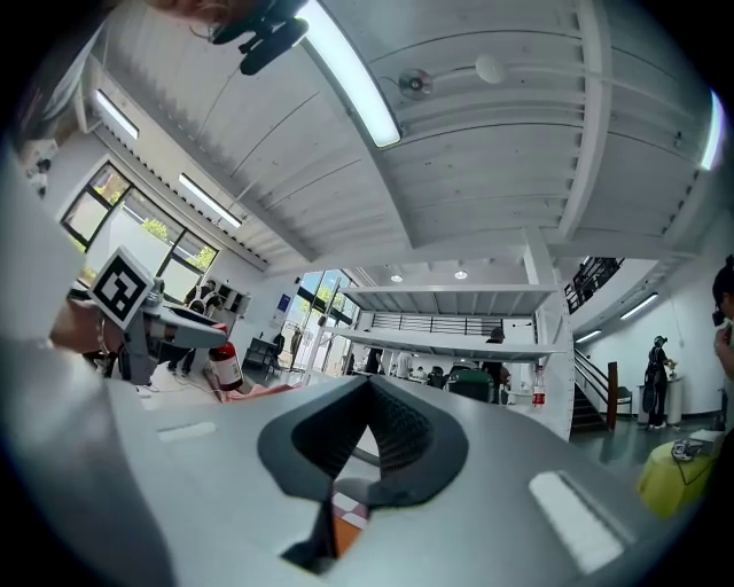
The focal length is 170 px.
Operator: Which one's further back, pixel (232, 397) or pixel (481, 281)?
Robot: pixel (481, 281)
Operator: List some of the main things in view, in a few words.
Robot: Gripper jaws, shelf, bottles, windows, stairs, people, ceiling lights
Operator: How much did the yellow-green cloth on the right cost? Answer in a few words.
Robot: Can't tell from the photo.
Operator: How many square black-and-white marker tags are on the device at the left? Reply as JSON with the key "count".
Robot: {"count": 1}
Operator: Give me the depth of the bottle at (226, 367). [feet]
Robot: 0.6
Operator: What's the as-the-crow-flies distance from pixel (291, 372) to pixel (251, 338)? [feet]
Robot: 6.5
Operator: Measure how far the bottle at (226, 367) and pixel (305, 311) are from each other. [feet]
Robot: 18.6
